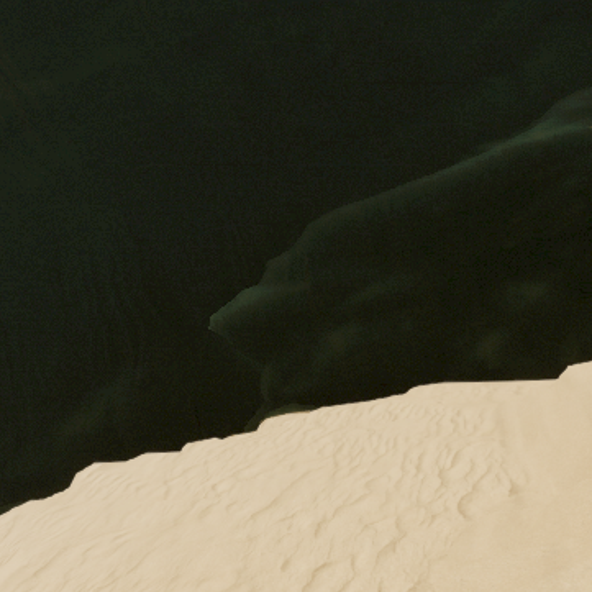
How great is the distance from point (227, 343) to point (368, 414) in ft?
43.5

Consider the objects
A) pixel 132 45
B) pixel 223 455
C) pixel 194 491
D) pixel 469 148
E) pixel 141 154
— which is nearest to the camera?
pixel 194 491

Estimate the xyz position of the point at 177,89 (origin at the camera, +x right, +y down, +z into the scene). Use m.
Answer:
(-5.16, -8.90, 22.58)

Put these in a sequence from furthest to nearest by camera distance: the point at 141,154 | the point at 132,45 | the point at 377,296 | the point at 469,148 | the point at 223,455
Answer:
the point at 141,154 > the point at 132,45 > the point at 469,148 > the point at 377,296 > the point at 223,455

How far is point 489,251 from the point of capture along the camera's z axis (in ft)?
56.0

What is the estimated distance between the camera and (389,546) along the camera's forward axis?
21.7 ft

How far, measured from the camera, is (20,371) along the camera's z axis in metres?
24.8

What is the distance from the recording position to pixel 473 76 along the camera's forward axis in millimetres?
22145

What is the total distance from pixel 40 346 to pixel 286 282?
13.5 meters

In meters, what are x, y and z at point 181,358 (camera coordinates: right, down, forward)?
(-5.25, 2.84, 23.42)

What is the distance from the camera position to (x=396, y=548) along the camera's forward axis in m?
6.54

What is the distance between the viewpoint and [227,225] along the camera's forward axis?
76.0ft

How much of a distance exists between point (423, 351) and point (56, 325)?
58.5 ft

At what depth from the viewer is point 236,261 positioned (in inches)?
898

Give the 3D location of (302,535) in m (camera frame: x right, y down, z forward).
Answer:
(0.08, 3.46, 7.52)

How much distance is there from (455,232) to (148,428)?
1457 centimetres

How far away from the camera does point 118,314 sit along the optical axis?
2411 cm

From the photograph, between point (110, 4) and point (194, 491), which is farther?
point (110, 4)

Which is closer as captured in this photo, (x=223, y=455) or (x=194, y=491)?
(x=194, y=491)

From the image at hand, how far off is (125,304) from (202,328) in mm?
3739

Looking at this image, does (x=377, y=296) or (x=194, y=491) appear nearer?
(x=194, y=491)

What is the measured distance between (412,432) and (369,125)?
15735 millimetres

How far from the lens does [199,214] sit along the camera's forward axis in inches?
910
